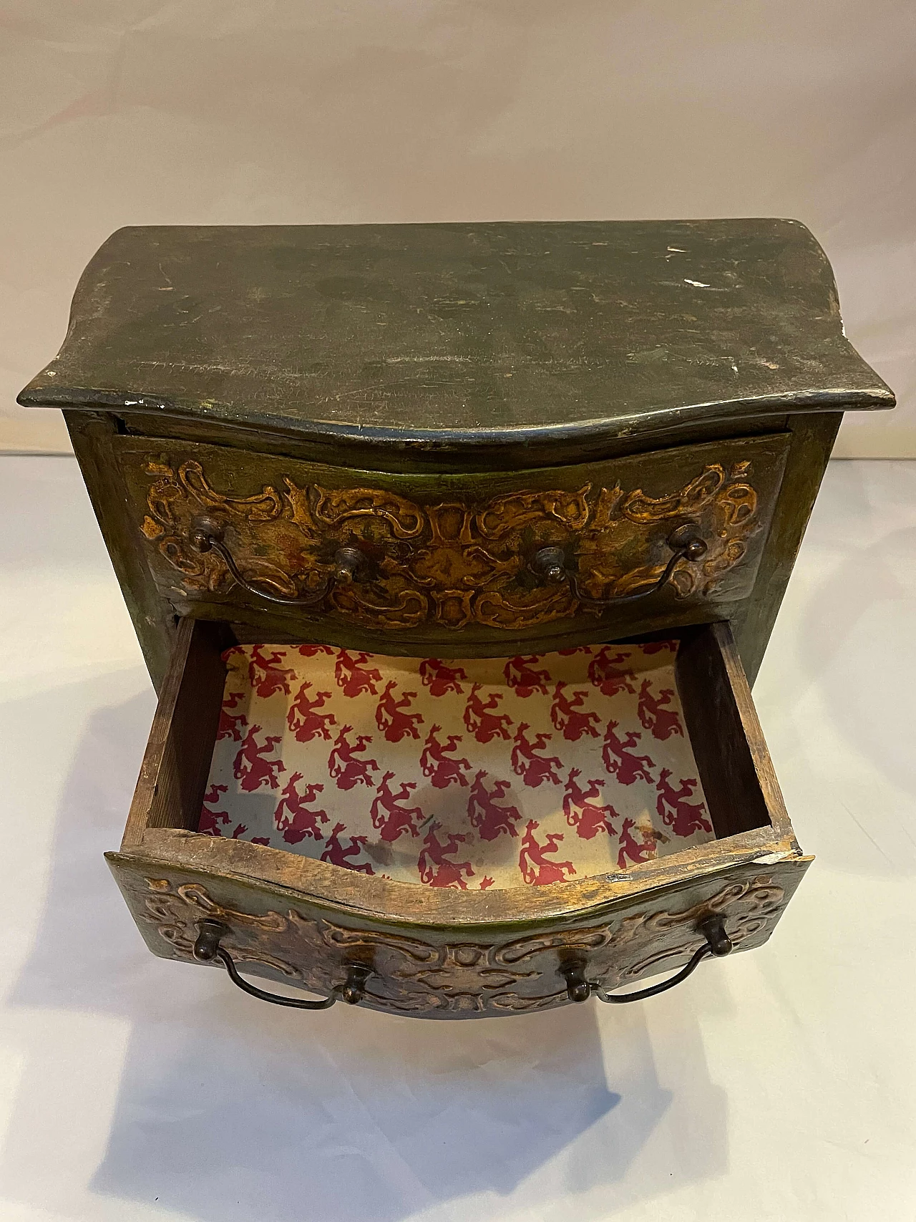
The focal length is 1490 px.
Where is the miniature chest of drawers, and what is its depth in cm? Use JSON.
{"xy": [454, 593], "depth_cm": 64.1}
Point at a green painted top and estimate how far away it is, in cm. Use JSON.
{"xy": [459, 329], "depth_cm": 62.1}
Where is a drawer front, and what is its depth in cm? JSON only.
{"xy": [451, 952], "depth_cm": 58.4}
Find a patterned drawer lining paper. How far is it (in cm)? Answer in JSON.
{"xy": [456, 763], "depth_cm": 75.9}
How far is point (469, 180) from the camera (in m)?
0.842
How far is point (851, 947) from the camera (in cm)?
76.7
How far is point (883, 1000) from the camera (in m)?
0.749
